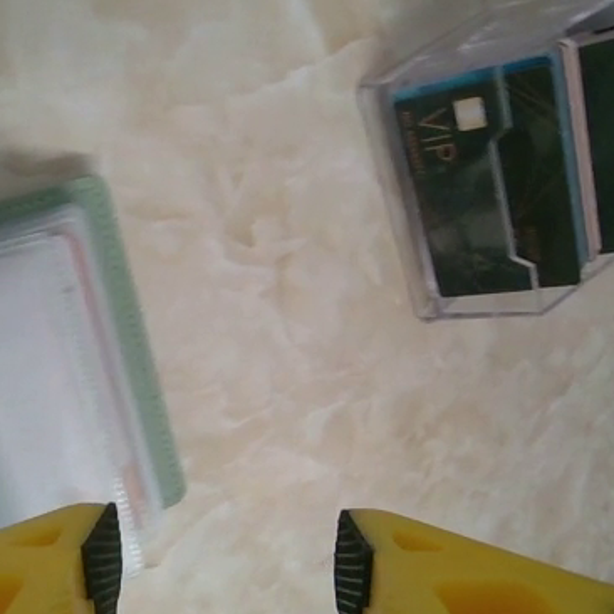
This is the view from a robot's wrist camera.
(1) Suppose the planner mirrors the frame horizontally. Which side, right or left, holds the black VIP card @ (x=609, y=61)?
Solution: left
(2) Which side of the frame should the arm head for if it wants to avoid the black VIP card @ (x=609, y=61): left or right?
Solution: left
